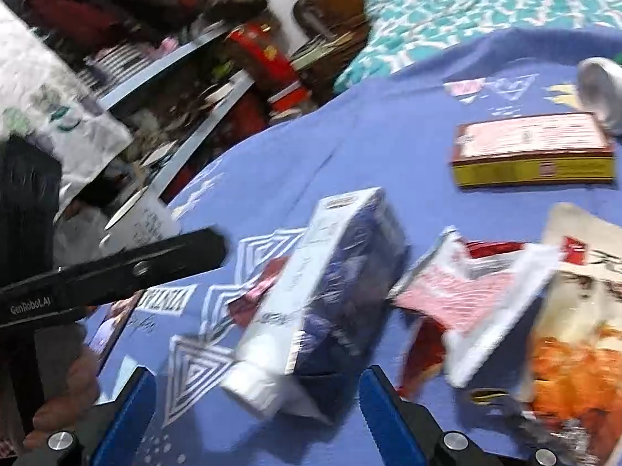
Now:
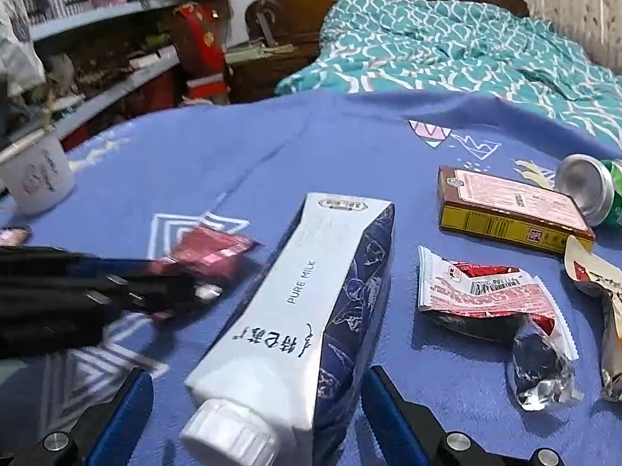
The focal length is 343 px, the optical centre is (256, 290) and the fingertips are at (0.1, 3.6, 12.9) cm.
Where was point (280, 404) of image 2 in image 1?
[276, 360]
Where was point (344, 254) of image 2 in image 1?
[330, 245]
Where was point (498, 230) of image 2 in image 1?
[510, 175]
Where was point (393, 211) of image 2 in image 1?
[381, 195]
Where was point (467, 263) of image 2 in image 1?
[478, 242]
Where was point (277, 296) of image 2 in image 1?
[282, 288]
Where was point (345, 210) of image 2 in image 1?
[340, 207]
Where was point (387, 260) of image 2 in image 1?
[380, 239]
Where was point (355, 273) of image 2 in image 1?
[336, 258]
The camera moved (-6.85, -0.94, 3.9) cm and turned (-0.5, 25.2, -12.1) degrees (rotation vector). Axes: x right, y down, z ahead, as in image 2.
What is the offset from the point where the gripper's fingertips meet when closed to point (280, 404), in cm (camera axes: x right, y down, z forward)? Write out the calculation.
Same point in image 1: (276, 360)
Lens distortion: small
With the camera's turn undone = (276, 360) rotated by (0.5, -25.2, 12.1) degrees = (103, 349)
Disparity in x = 103 − 280 = -177 px
Pixels from centre = 103 − 256 = -153 px
Depth = (focal length × move right − pixels from centre × move ahead) / disparity = (343 × (-6.85) − (-153) × 3.9) / (-177) = (-2349.55 − (-596.7)) / (-177) = -1752.85 / (-177) = 9.9 cm
Right of the camera = (x − centre x) × depth / focal length = (280 − 256) × 9.9 / 343 = 0.7 cm
Down from the camera = (y − centre y) × depth / focal length = (404 − 290) × 9.9 / 343 = 3.3 cm
Offset = (right, down, depth) − fingertips = (0.7, 3.3, 9.9) − (0.1, 3.6, 12.9) = (0.6, -0.3, -3.0) cm
Between the fingers? maybe
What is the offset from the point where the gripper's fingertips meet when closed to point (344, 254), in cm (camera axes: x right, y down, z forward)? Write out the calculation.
Same point in image 1: (330, 245)
Lens distortion: small
With the camera's turn undone = (330, 245) rotated by (0.5, -25.2, 12.1) degrees = (186, 242)
Disparity in x = 186 − 344 = -158 px
Pixels from centre = 186 − 256 = -70 px
Depth = (focal length × move right − pixels from centre × move ahead) / disparity = (343 × (-6.85) − (-70) × 3.9) / (-158) = (-2349.55 − (-273)) / (-158) = -2076.55 / (-158) = 13.1 cm
Right of the camera = (x − centre x) × depth / focal length = (344 − 256) × 13.1 / 343 = 3.4 cm
Down from the camera = (y − centre y) × depth / focal length = (254 − 290) × 13.1 / 343 = -1.4 cm
Offset = (right, down, depth) − fingertips = (3.4, -1.4, 13.1) − (0.1, 3.6, 12.9) = (3.3, -5.0, 0.2) cm
Between the fingers? no
